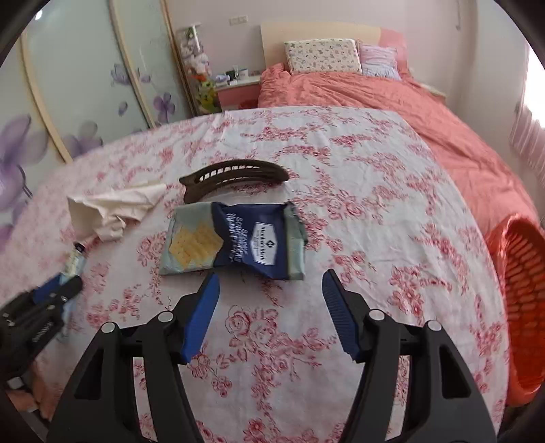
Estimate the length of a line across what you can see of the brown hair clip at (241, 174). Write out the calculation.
Real size ≈ 9.0 cm
Edges: (185, 187), (281, 166)
Apparent size = √((281 − 185)² + (187 − 166)²) = 98 px
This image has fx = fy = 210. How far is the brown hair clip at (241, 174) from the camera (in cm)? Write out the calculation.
Distance from the camera = focal length × real size / apparent size = 210 × 9.0 / 98 = 19.3 cm
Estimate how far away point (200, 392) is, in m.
0.095
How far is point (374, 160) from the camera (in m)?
0.215
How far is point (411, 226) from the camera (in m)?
0.154
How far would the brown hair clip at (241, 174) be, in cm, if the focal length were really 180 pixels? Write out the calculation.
Distance from the camera = focal length × real size / apparent size = 180 × 9.0 / 98 = 16.5 cm
